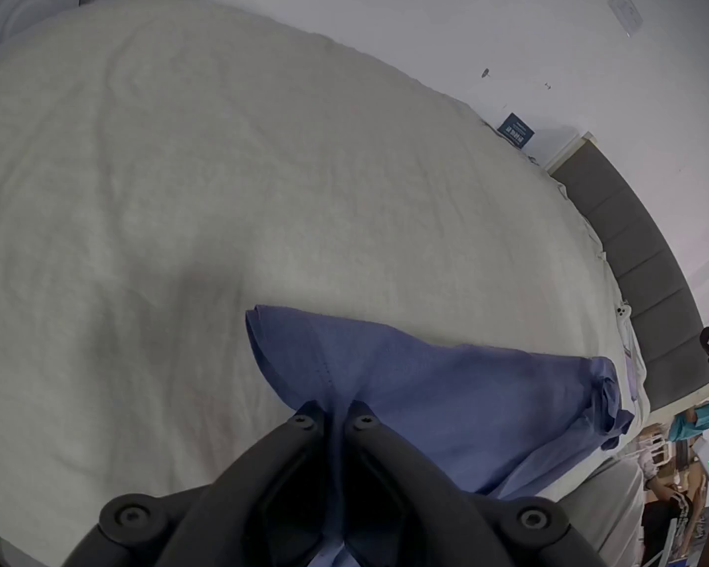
In this image, is the spot at pixel column 113, row 428 over 180 mm away from the camera? (yes/no)
Answer:
no
In this image, is the spot at pixel column 440, row 439 over 90 mm away from the camera? (yes/no)
Answer:
yes
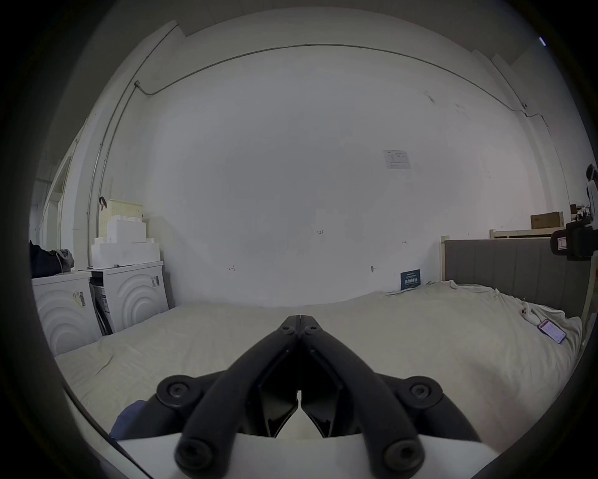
In this image, is the spot at pixel column 260, row 94 over 500 mm away from the camera? (yes/no)
Answer:
yes
In this image, is the spot at pixel column 241, row 89 over 520 mm away from the camera? (yes/no)
Answer:
yes
